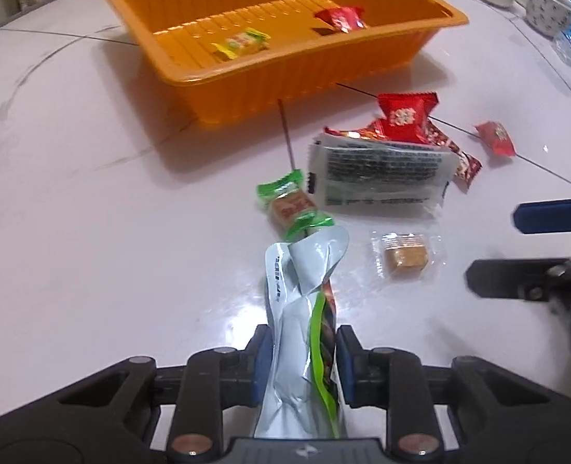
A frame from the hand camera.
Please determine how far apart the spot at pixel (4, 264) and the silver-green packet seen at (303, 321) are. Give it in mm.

201

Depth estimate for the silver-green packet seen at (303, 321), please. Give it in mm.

147

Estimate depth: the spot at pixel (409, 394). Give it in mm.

76

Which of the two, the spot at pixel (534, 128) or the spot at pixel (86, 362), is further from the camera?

spot at pixel (534, 128)

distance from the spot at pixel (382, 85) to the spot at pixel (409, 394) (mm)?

301

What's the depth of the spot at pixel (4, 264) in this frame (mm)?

205

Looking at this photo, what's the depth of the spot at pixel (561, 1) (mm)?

433

